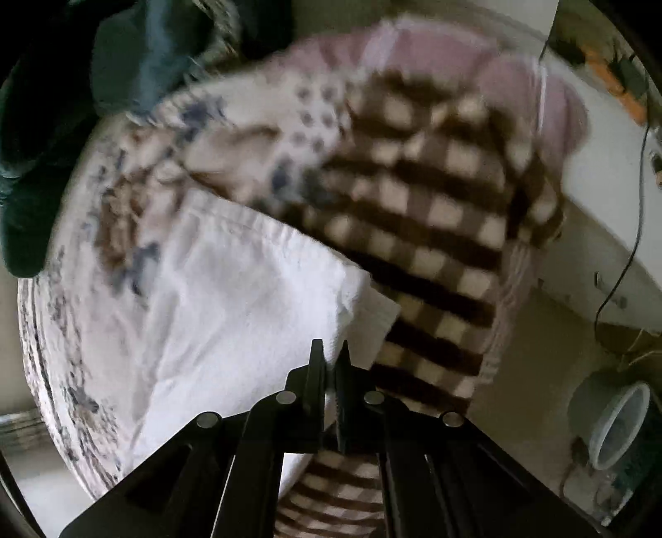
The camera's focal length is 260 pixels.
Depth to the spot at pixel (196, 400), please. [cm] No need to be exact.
Maybe 17 cm.
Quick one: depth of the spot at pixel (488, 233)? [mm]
The depth is 133 mm.
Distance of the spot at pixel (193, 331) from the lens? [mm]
Somewhere near 178 mm.
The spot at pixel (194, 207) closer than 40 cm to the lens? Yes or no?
Yes.
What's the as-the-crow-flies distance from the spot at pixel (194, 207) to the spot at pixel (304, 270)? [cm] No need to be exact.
About 12 cm apart.
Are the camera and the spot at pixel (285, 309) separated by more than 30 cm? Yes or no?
No.
